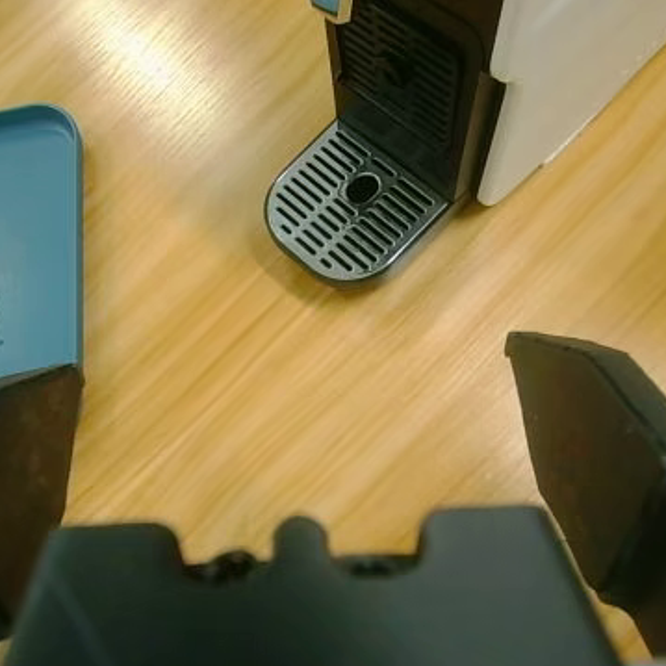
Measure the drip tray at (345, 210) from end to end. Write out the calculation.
Physical size: about 7.4 cm
Opposite edges: (297, 259), (394, 162)
Size in pixels = sqrt((394 - 297)^2 + (259 - 162)^2) = 137 px
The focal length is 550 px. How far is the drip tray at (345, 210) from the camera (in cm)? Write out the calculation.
Distance = focal length * physical size / size in pixels = 550 * 7.4 / 137 = 29.7 cm
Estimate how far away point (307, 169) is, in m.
0.304
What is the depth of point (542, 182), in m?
0.310
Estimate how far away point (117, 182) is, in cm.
35.5
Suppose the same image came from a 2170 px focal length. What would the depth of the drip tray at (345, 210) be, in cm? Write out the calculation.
Distance = focal length * physical size / size in pixels = 2170 * 7.4 / 137 = 117.2 cm
